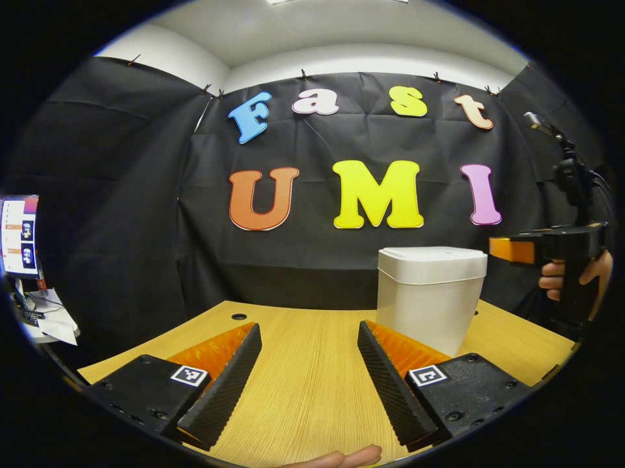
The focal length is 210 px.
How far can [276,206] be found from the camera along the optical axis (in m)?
0.870

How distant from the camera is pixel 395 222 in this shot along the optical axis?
29.93 inches

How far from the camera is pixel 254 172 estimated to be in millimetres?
907

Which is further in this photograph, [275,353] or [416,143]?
[416,143]

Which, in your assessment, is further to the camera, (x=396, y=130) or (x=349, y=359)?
(x=396, y=130)

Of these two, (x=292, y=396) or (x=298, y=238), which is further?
(x=298, y=238)

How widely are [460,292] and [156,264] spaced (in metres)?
1.115

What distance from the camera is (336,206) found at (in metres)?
0.824

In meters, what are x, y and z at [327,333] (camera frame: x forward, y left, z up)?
(0.532, -0.043, -0.322)

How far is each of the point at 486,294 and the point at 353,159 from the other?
0.912 meters

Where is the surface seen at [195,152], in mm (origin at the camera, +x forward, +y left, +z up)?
(946, 651, 520)

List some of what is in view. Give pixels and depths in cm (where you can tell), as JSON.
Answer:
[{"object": "plain white garbage bin", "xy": [431, 296], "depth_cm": 28.3}, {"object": "small black-and-white square marker", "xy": [189, 374]}]

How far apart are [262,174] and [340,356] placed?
852 mm

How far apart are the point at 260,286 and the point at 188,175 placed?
764 mm

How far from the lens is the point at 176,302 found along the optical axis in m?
0.848

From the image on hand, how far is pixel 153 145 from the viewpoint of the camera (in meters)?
0.737

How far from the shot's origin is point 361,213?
79.4 centimetres

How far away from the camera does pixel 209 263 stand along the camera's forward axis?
900 millimetres
